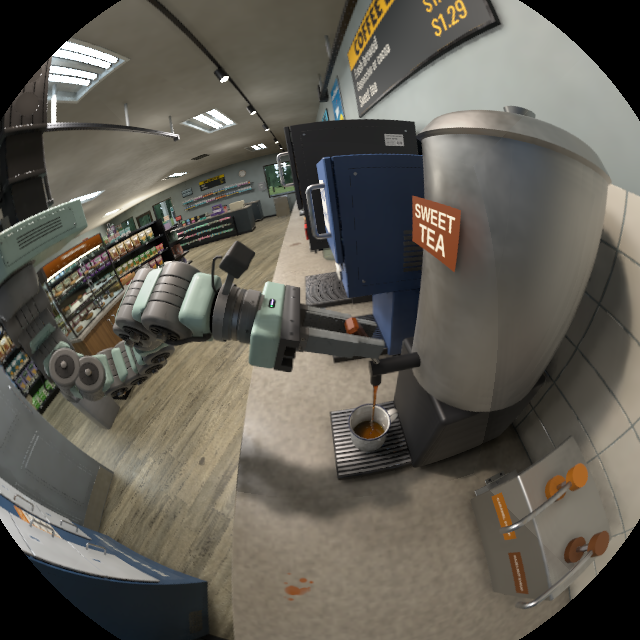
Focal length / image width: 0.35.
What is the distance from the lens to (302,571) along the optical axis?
0.818 ft

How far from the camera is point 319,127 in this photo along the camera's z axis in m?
0.556

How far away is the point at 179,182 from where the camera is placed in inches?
280.62

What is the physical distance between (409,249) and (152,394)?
249.8 centimetres

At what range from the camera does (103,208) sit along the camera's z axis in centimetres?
425.3

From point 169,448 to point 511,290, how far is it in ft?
6.820

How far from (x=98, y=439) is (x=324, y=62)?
4416 millimetres

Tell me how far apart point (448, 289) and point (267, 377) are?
62.0 cm

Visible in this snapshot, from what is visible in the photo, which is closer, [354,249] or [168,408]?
[354,249]

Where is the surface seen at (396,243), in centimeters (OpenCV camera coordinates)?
(17.8, -17.8, 48.9)

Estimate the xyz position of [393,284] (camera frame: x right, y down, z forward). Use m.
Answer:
(0.187, -0.090, 0.553)

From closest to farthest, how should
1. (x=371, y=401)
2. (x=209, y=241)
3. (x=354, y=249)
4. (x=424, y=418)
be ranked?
1. (x=424, y=418)
2. (x=354, y=249)
3. (x=371, y=401)
4. (x=209, y=241)

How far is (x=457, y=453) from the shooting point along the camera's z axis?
396mm

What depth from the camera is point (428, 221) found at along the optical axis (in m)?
0.212

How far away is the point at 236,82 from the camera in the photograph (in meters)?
1.299

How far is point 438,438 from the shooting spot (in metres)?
0.302

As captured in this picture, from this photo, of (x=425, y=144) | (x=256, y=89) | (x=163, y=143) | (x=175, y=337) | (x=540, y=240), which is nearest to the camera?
(x=540, y=240)

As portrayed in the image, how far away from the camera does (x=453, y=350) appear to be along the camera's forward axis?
24.2 centimetres

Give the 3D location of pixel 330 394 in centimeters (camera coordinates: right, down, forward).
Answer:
(3.0, 21.3, 62.5)

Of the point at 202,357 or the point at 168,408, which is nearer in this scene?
the point at 168,408

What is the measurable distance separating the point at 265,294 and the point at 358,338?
0.398ft

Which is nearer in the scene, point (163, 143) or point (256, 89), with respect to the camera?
point (256, 89)

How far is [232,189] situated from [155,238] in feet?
19.221
